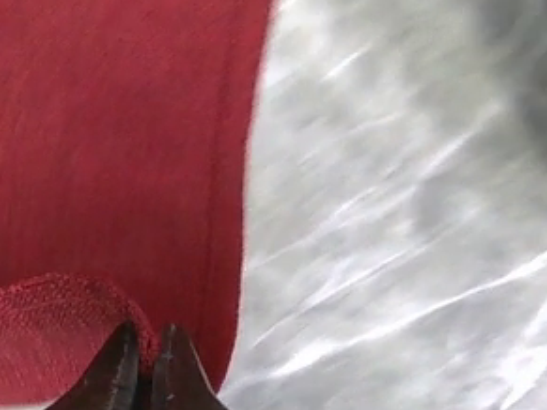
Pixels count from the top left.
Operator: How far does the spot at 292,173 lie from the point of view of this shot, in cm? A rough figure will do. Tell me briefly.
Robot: The spot at 292,173 sits 22cm from the camera.
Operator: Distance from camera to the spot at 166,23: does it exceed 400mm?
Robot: nope
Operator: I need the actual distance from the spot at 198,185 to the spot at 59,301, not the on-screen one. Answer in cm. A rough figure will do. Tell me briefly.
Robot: Straight-line distance, the spot at 198,185 to the spot at 59,301: 5cm.
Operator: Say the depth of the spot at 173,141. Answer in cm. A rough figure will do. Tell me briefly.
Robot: The spot at 173,141 sits 19cm from the camera.
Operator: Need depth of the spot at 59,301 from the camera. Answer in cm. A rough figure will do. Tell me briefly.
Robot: The distance between the lens and the spot at 59,301 is 18cm.
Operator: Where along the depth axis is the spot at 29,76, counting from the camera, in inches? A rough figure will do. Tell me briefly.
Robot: The camera is separated from the spot at 29,76 by 7in.
